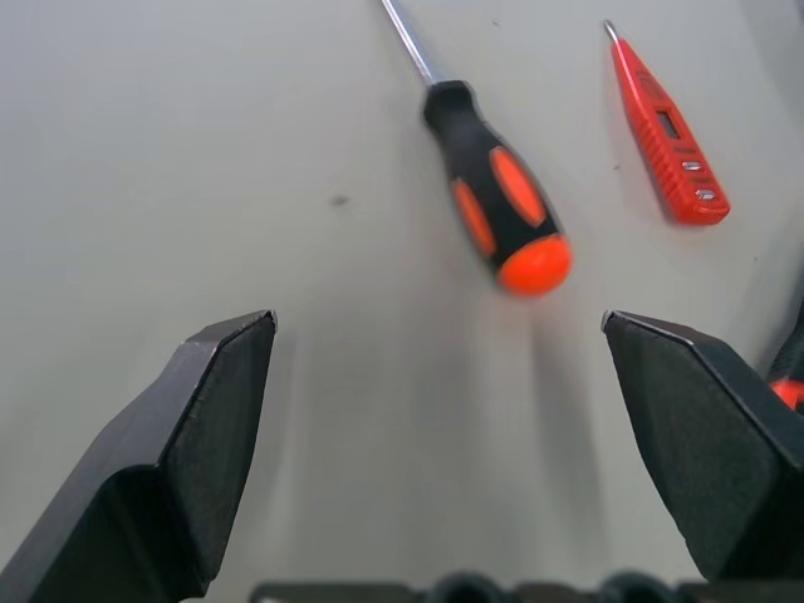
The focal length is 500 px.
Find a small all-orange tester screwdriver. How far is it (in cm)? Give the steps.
Position in the image: (680, 168)
Endpoints: (635, 135), (680, 112)
Size in the image = sqrt((680 - 635)**2 + (135 - 112)**2) = 51 px
Physical size ~ 1.9 cm
Distance = focal length * physical size / size in the image = 500 * 1.9 / 51 = 18.6 cm
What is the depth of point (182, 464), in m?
0.061
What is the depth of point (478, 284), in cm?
13.8
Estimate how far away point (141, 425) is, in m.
0.062
